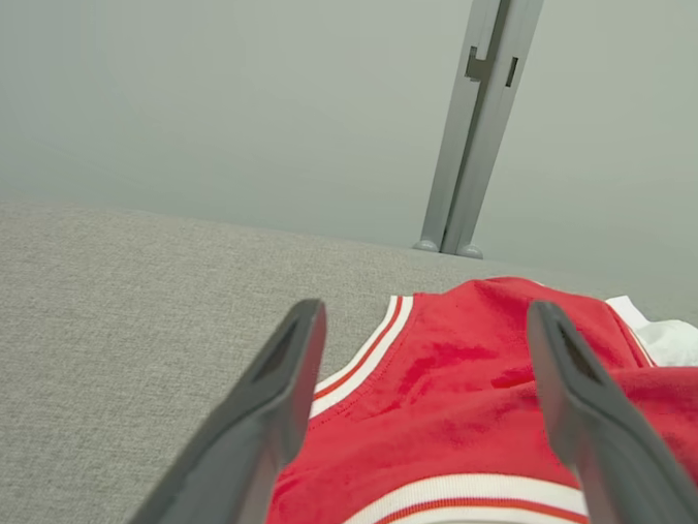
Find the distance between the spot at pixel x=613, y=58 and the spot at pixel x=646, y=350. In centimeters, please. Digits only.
47.0

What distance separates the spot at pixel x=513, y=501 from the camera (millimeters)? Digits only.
159

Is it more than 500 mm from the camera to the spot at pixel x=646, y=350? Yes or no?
No.

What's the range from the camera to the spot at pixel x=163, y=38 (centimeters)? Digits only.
60.4

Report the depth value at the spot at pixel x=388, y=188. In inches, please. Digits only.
26.9

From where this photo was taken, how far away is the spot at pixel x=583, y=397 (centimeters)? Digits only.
7.4

